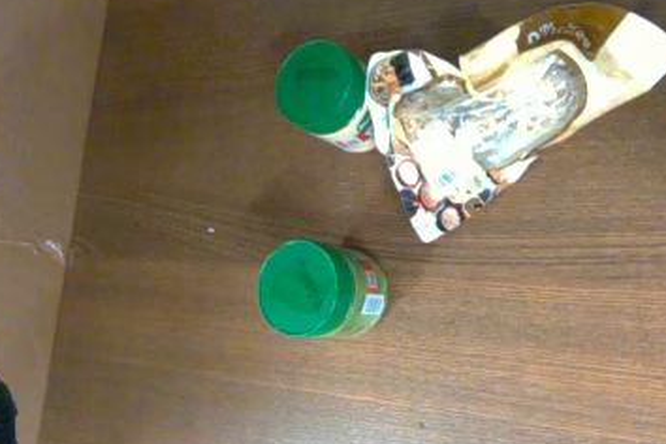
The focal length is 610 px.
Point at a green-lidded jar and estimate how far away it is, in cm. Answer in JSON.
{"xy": [322, 283], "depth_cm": 41.0}
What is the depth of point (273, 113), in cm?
56.3
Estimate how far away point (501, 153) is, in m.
0.439
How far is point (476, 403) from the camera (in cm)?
43.5
